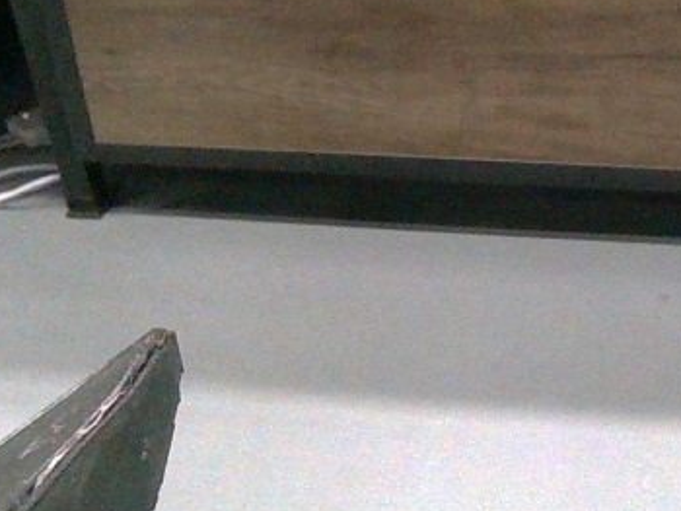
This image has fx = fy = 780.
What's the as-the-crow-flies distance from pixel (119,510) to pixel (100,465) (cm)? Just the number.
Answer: 0.8
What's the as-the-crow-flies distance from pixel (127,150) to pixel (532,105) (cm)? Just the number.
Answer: 53.0
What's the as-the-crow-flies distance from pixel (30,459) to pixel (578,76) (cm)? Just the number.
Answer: 85.5
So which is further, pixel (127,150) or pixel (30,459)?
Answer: pixel (127,150)
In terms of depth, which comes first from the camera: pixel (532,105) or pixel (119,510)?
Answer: pixel (119,510)
